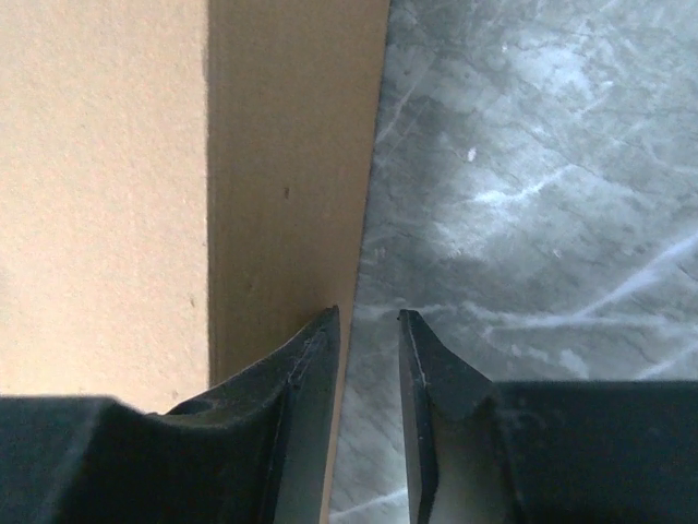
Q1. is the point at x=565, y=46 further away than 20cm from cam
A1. no

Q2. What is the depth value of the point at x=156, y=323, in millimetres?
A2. approximately 133mm

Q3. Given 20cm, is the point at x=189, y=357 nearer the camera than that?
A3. yes

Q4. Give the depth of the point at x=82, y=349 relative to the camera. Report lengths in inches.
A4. approximately 7in

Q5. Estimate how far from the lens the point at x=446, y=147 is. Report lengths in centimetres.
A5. approximately 13cm

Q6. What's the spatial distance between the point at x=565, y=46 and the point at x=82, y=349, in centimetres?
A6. approximately 17cm

